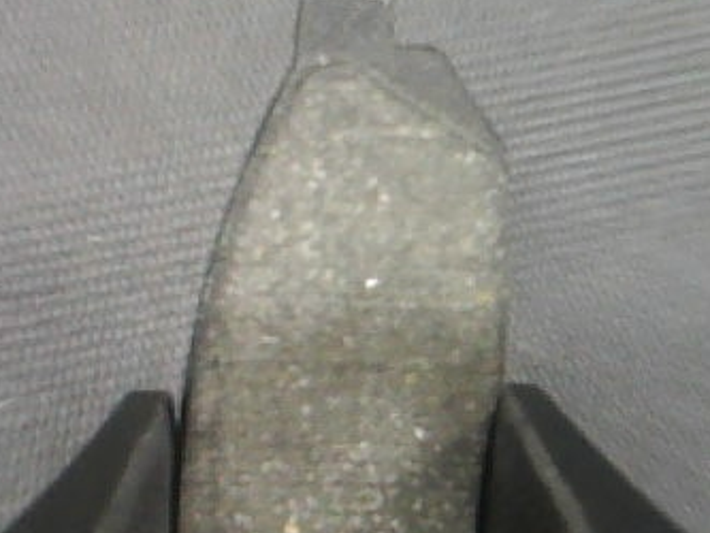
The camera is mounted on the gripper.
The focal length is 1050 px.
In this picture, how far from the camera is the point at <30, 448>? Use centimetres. approximately 15.8 centimetres
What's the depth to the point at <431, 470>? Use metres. approximately 0.110 metres
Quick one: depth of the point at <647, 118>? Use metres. approximately 0.173 metres
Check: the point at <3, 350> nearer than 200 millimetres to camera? yes
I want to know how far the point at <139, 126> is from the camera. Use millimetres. approximately 156 millimetres
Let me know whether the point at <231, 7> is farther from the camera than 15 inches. no
